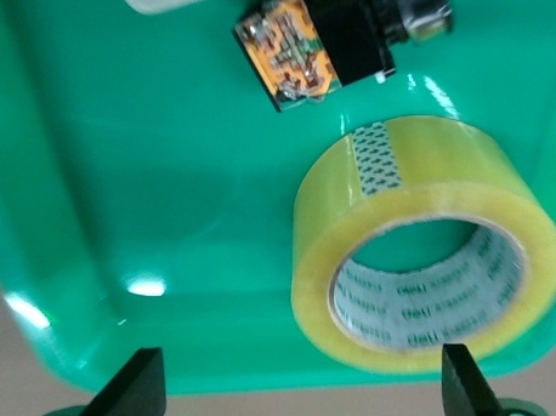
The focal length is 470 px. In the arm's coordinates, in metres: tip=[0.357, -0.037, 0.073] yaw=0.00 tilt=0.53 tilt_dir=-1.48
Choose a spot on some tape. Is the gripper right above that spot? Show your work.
Tape: at (417, 169)
Where the gripper would land: (304, 293)
Error right in the image ≈ 0.044 m
Error up in the image ≈ 0.048 m
Image right, in the arm's axes = (cos(yaw), sin(yaw)) = (cos(0.00), sin(0.00)) = (1.000, 0.000)
Image up, in the arm's axes = (-sin(yaw), cos(yaw)) = (0.000, 1.000)
Move = error right · image right + error up · image up = 0.044 · (1.000, 0.000) + 0.048 · (0.000, 1.000) = (0.044, 0.048) m
Goal = tip + move = (0.357, -0.037) + (0.044, 0.048) = (0.401, 0.011) m
Distance to move = √(0.044² + 0.048²) = 0.065 m
Lined up (within 0.02 m)? 0.065 ≥ 0.02, so no
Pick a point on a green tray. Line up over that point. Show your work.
Green tray: at (122, 159)
Where the gripper would land: (304, 293)
Error right in the image ≈ -0.075 m
Error up in the image ≈ 0.039 m
Image right, in the arm's axes = (cos(yaw), sin(yaw)) = (cos(0.00), sin(0.00)) = (1.000, 0.000)
Image up, in the arm's axes = (-sin(yaw), cos(yaw)) = (0.000, 1.000)
Move = error right · image right + error up · image up = -0.075 · (1.000, 0.000) + 0.039 · (0.000, 1.000) = (-0.075, 0.039) m
Goal = tip + move = (0.357, -0.037) + (-0.075, 0.039) = (0.282, 0.002) m
Distance to move = √((-0.075)² + 0.039²) = 0.085 m
Already lined up (within 0.02 m)? 0.085 ≥ 0.02, so no
